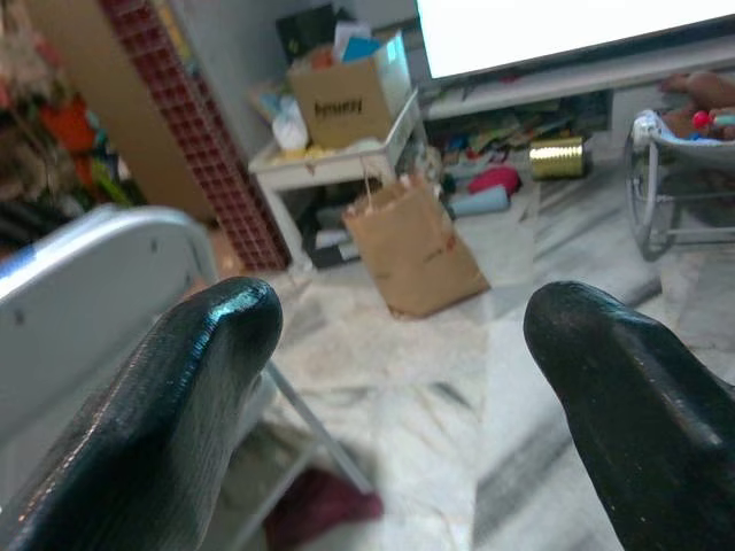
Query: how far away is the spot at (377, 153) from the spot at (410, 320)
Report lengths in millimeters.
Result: The straight-line distance between the spot at (410, 320) and the spot at (377, 153) is 468mm.
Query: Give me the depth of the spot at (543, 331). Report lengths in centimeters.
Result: The camera is separated from the spot at (543, 331) by 9.5cm.
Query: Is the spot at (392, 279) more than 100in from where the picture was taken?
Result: No
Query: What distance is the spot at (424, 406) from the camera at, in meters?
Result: From where the picture was taken, the spot at (424, 406) is about 1.050m away.
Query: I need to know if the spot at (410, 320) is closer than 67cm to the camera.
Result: No
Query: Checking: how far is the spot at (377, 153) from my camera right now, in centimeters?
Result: The spot at (377, 153) is at a depth of 129.6cm.
